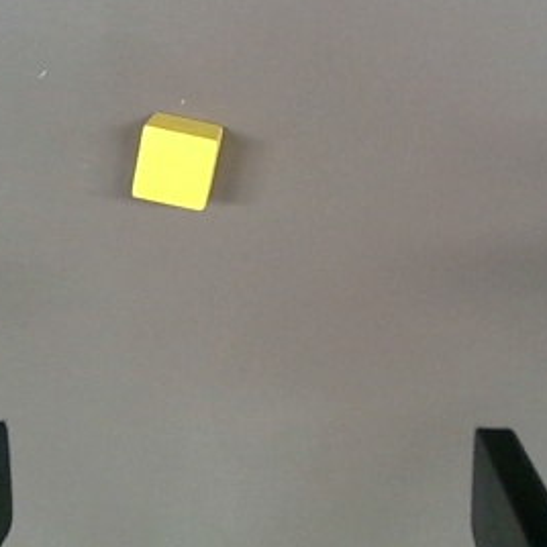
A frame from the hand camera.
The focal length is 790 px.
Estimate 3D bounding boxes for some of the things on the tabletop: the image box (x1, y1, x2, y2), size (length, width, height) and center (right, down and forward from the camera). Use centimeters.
yellow cube: [133, 112, 222, 210]; [5.4, 5.0, 4.9]; [-6.3, -8.0, 53.7] cm

